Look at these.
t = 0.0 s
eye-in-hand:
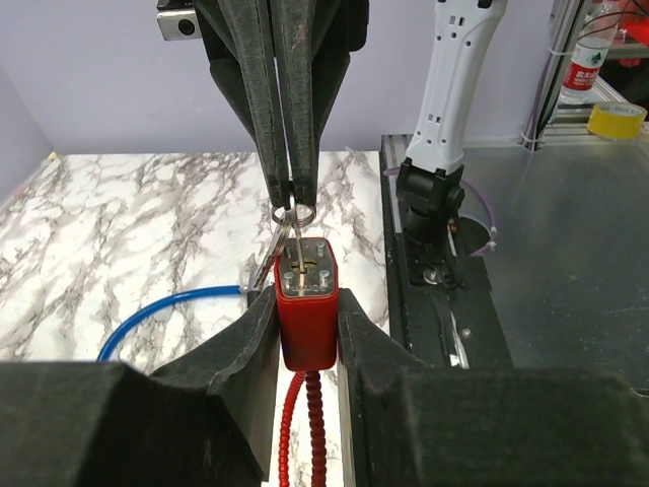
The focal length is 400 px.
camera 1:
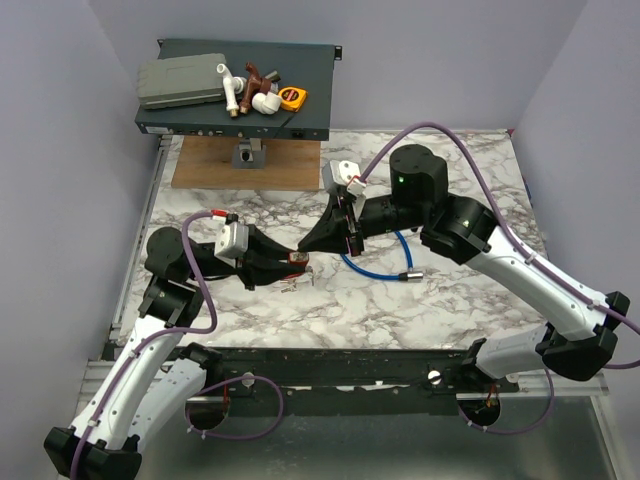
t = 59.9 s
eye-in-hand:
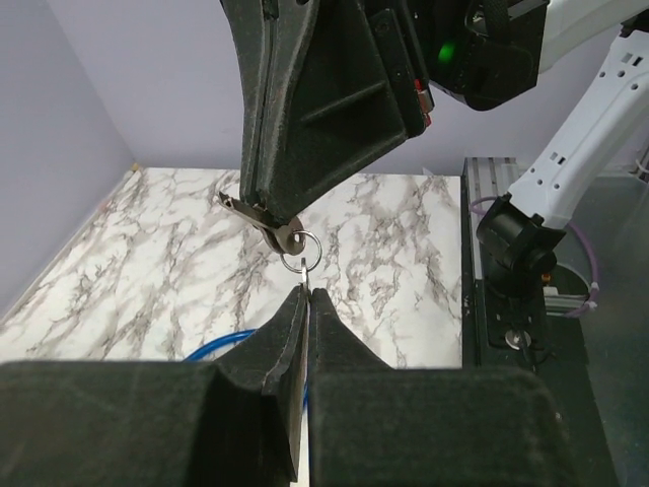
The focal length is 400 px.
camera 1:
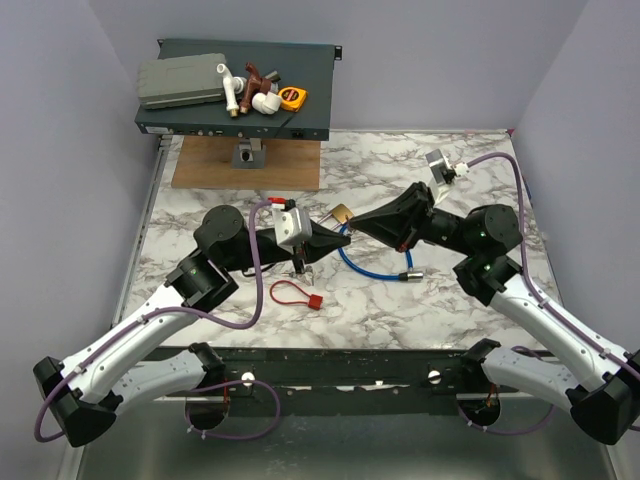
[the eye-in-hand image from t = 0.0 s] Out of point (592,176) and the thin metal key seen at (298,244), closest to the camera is the thin metal key seen at (298,244).
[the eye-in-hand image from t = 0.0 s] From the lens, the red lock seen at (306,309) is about 116 millimeters away.
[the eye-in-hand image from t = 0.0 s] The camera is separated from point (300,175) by 103 millimeters.
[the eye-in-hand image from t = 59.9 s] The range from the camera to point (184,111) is 813 millimeters.
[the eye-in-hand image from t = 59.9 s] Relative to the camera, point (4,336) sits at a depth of 619 millimeters.
